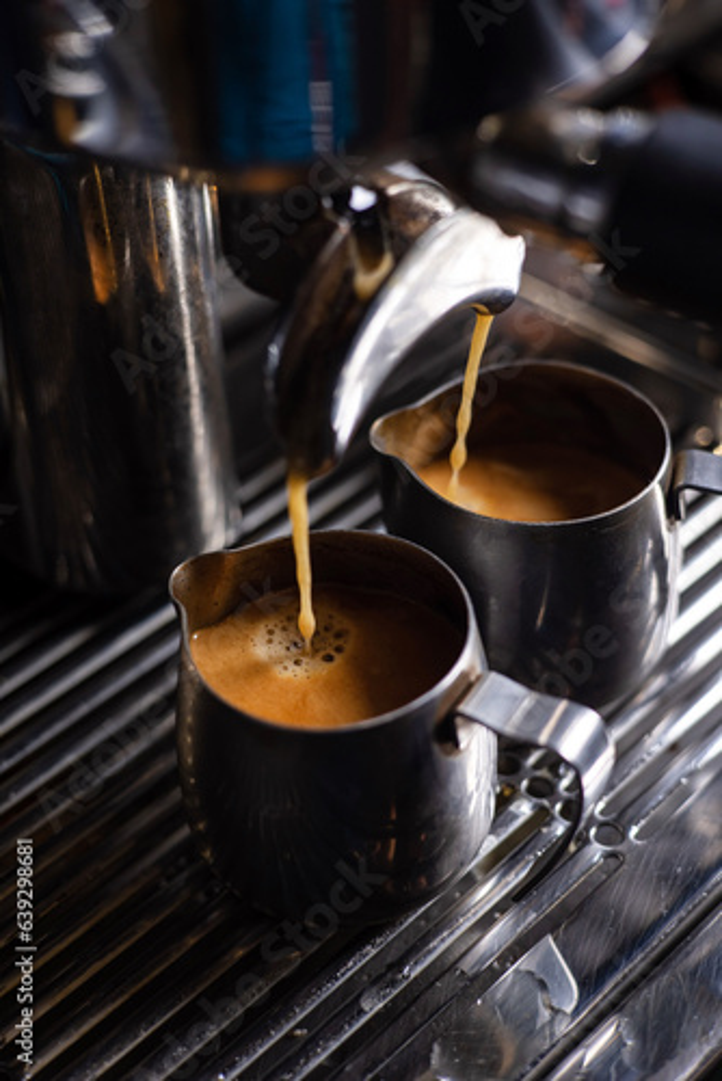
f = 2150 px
How wide is the small metal pitcher at (366, 770) where the fingers would close on it?
[1] 82 millimetres
[2] 43 millimetres
-> [1] 82 millimetres
How far off is the metal pitcher handle at (545, 731) from whoever took this picture?
[1] 856 millimetres
[2] 407 millimetres
-> [2] 407 millimetres
Measure the brewed espresso in cup at (336, 662) for me, longest side.
[1] 200 millimetres
[2] 106 millimetres
[3] 57 millimetres
-> [3] 57 millimetres
From the camera, how far is the brewed espresso in cup at (336, 662)?
[1] 455 millimetres
[2] 232 millimetres
-> [1] 455 millimetres
Depth estimate for the small metal pitcher at (366, 770), please.
[1] 801 millimetres
[2] 1584 millimetres
[3] 205 millimetres
[4] 405 millimetres
-> [4] 405 millimetres
